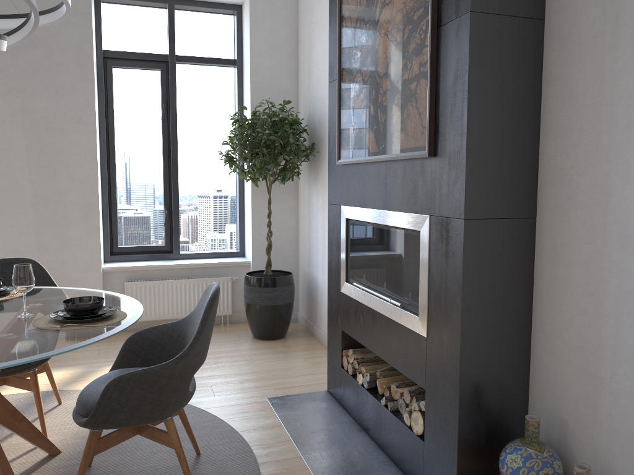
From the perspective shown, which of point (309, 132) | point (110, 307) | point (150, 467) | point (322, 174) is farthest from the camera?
point (309, 132)

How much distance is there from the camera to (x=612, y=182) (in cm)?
176

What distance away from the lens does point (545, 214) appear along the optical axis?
2054mm

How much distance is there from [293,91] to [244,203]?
116 centimetres

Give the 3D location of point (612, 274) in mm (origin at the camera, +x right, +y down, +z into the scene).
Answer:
(954, 119, 1776)

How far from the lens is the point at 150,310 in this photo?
16.1 ft

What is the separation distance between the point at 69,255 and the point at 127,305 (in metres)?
2.43

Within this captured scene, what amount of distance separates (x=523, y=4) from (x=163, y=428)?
2645 mm

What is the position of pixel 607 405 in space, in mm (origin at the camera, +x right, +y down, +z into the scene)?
(956, 554, 1810)

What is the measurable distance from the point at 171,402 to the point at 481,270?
1.30 metres

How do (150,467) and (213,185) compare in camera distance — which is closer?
(150,467)

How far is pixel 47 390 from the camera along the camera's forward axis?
3529 mm

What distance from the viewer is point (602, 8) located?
1.78 m

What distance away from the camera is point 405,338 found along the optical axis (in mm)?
2470

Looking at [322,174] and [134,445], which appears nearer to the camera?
[134,445]

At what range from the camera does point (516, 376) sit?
214cm

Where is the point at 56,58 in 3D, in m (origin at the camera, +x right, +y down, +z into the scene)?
(-2.11, -1.45, 4.43)

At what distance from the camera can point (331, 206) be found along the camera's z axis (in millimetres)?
3358

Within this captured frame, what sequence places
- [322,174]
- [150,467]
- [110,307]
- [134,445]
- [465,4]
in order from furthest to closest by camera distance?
1. [322,174]
2. [134,445]
3. [150,467]
4. [110,307]
5. [465,4]

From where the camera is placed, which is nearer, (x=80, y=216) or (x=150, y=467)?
(x=150, y=467)

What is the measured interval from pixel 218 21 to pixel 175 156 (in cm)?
137

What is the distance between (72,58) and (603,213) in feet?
13.8

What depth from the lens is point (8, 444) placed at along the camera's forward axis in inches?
110
